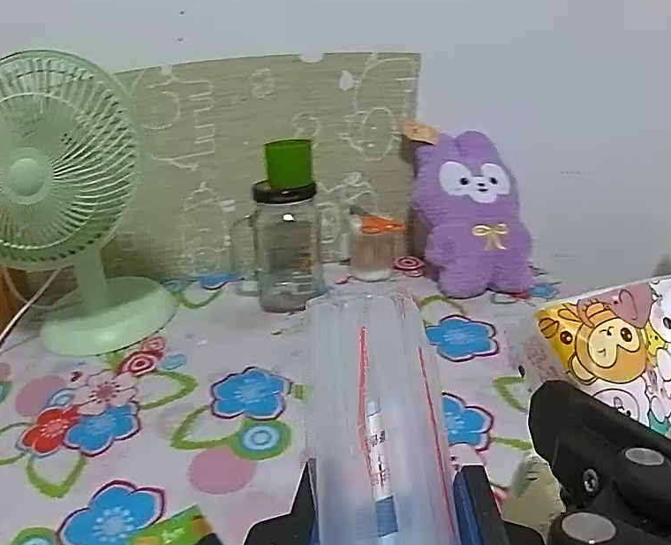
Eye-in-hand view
Measure how far the surface at (372, 136) and the surface at (593, 6) are from each other. Answer in mm. about 391 mm
Now find how far the surface at (14, 489) is from the surface at (478, 348). Answer in mm. about 456 mm
Depth estimate for the surface at (372, 136), please. Answer in mm. about 714 mm
Depth estimate for the surface at (170, 15), please. Answer in mm. about 614 mm
Based on this photo, what's the distance between the surface at (170, 15) and the surface at (264, 359) (mm)? about 444 mm
What's the camera depth reading for the surface at (264, 359) (mm)? about 535 mm
Find the distance between the surface at (478, 348) and the camera. Answer in mm. about 535 mm
